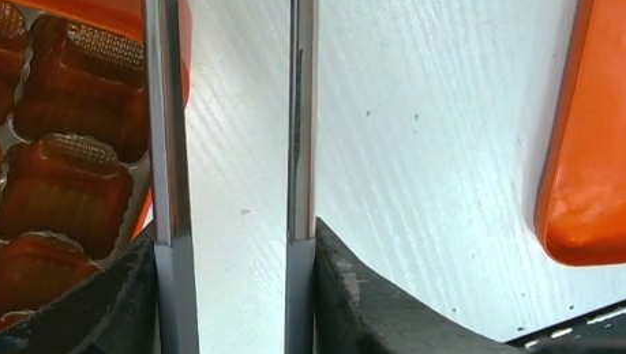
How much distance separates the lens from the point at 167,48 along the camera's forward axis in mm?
109

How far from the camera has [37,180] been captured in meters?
0.21

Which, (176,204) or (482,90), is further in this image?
(482,90)

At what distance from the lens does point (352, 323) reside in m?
0.08

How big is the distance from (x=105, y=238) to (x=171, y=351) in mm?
114

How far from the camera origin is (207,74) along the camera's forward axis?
0.22 metres

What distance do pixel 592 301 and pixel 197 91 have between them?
0.24m

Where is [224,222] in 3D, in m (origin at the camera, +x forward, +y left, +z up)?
(0.267, 0.041, -0.021)

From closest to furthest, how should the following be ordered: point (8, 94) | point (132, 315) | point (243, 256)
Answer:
point (132, 315) → point (8, 94) → point (243, 256)

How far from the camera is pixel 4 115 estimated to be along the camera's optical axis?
173mm

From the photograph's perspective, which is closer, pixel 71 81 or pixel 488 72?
pixel 71 81

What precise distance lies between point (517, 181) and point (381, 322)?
21.3 cm

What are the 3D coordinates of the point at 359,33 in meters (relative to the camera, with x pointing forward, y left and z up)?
(0.225, -0.017, 0.055)

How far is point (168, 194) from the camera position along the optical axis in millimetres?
110

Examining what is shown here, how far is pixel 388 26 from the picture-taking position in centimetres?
22.5

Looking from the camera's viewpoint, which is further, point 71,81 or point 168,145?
point 71,81

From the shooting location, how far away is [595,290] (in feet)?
1.08

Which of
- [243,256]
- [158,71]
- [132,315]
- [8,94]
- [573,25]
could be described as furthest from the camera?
[243,256]

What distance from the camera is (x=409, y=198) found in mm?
274

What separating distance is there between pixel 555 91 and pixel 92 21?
0.19 m

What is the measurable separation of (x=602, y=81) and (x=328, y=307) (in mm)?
199

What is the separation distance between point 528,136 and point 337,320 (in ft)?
0.66

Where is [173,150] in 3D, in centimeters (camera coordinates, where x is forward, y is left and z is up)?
(11.1, 2.7, 0.5)
